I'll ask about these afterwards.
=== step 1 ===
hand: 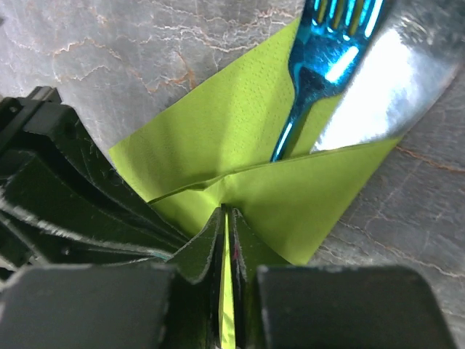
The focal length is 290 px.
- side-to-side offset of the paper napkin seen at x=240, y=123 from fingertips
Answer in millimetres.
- right 6 mm
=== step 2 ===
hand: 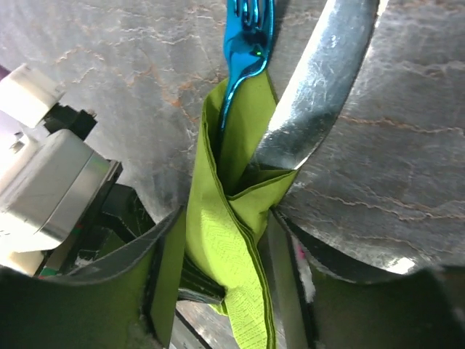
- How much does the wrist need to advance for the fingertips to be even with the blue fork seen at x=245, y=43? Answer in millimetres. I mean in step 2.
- about 30 mm
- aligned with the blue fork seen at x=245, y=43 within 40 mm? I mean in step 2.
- no
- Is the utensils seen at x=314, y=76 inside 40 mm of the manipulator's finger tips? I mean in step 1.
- no
